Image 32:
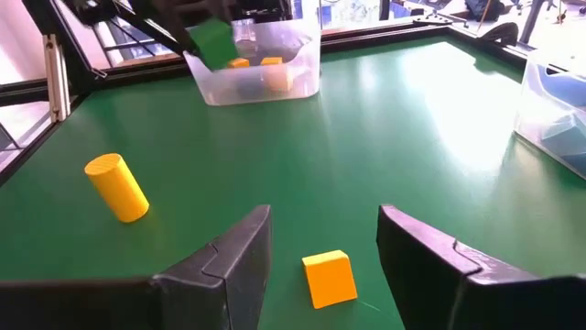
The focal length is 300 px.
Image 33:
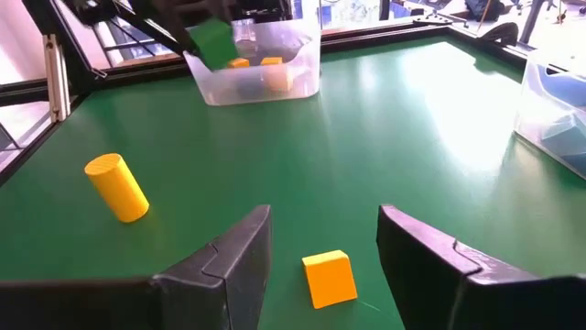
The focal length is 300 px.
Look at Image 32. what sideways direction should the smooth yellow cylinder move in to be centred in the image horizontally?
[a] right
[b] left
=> [a]
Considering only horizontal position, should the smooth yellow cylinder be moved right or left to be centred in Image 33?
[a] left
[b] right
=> [b]
